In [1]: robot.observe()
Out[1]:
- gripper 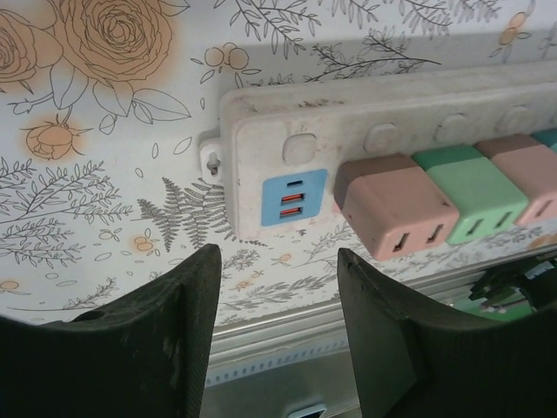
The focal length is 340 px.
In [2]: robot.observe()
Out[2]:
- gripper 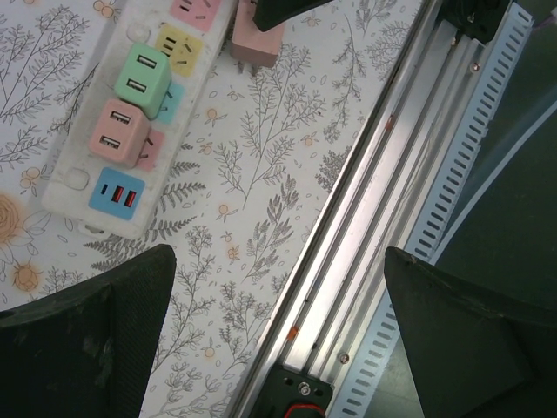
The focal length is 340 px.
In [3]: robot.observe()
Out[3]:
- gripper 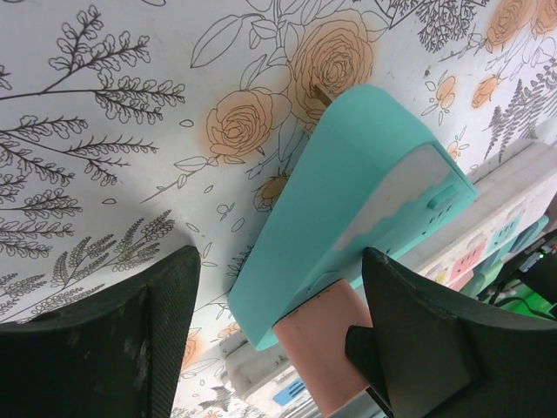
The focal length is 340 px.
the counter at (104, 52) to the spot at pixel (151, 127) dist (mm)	25
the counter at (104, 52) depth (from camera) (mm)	90
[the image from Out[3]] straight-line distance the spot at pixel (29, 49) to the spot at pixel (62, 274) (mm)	78
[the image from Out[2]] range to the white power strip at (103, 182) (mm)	266
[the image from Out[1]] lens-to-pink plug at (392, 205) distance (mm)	154
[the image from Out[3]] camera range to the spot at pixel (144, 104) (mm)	103
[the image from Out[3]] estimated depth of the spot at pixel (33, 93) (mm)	87
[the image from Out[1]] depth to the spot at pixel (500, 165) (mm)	181
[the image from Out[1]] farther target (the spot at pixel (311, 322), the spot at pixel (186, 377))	spot at pixel (311, 322)
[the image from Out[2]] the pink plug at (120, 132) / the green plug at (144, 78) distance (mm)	40
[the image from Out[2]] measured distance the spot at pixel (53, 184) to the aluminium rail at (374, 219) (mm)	295
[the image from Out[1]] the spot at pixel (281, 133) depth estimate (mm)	147
